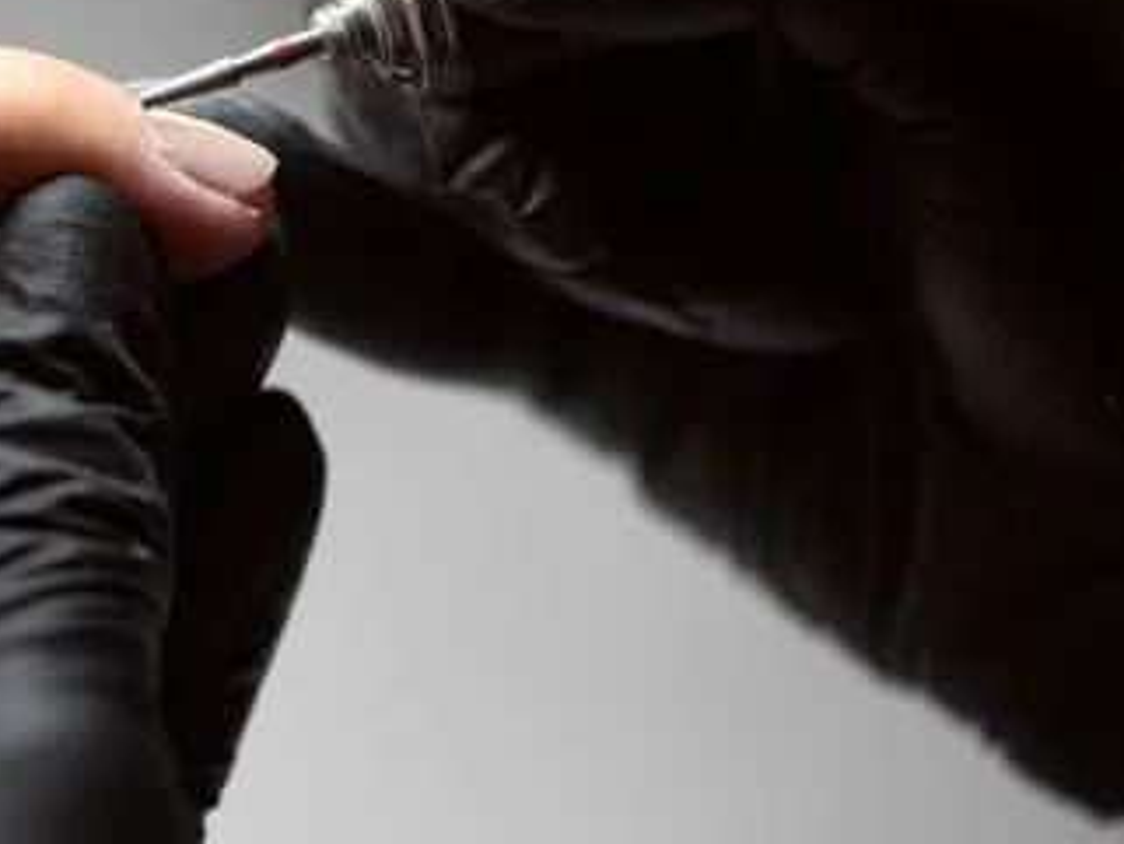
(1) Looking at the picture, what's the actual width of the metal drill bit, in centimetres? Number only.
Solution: 0.2
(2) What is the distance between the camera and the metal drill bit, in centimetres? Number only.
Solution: 27.3
